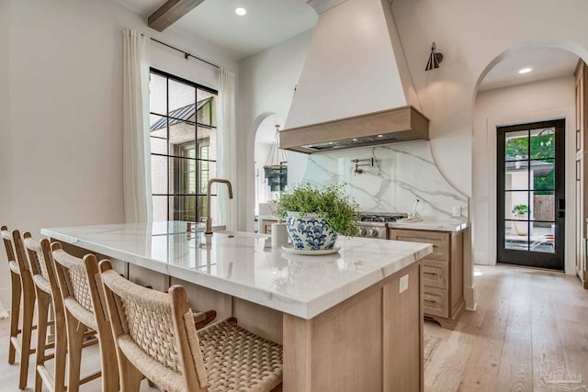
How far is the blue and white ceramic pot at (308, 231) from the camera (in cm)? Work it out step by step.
Edge pixels: (287, 233), (337, 233)
Physical span: about 20.2 cm
Span in pixels = 337 - 287 = 50 px
Focal length: about 300 px
Distance from the camera = focal length * physical span / span in pixels = 300 * 20.2 / 50 = 121.2 cm
